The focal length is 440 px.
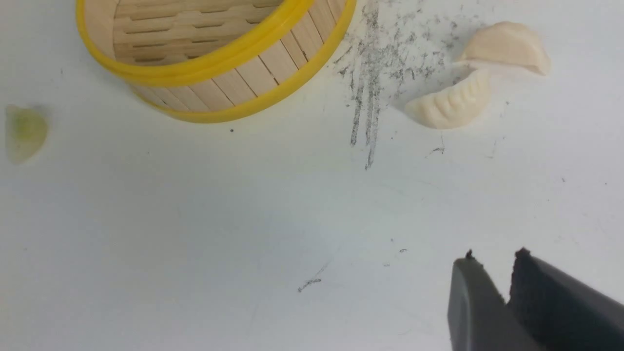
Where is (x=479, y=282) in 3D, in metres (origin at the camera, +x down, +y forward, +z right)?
(0.021, 0.096, 0.034)

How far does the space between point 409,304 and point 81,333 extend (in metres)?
0.243

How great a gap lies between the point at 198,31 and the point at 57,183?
7.39 inches

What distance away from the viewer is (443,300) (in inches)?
10.12

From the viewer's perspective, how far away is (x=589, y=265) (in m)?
0.240

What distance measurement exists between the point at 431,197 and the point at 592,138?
0.099 metres

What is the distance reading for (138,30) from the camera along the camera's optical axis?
0.380m

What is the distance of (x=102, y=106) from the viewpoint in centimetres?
41.7

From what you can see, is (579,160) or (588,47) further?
(588,47)

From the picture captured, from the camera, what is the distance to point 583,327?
0.271ft

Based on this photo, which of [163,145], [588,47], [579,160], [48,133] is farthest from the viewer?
[48,133]

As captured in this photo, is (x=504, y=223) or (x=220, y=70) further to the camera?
(x=220, y=70)

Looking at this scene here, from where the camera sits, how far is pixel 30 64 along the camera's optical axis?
1.584 feet

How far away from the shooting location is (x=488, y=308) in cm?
8.9

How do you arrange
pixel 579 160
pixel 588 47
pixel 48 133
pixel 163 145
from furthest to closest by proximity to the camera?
1. pixel 48 133
2. pixel 163 145
3. pixel 588 47
4. pixel 579 160

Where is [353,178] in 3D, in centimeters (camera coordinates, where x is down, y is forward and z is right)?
(-0.4, 30.5, 2.2)

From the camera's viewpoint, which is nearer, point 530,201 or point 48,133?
point 530,201

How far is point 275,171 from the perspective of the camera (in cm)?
32.8

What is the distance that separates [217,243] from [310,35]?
0.165m

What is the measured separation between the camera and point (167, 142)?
37.3 centimetres

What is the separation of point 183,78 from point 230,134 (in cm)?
6.3

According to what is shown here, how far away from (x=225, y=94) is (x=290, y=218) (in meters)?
0.104

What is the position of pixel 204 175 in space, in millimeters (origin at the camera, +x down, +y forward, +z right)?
(-7, 348, -93)
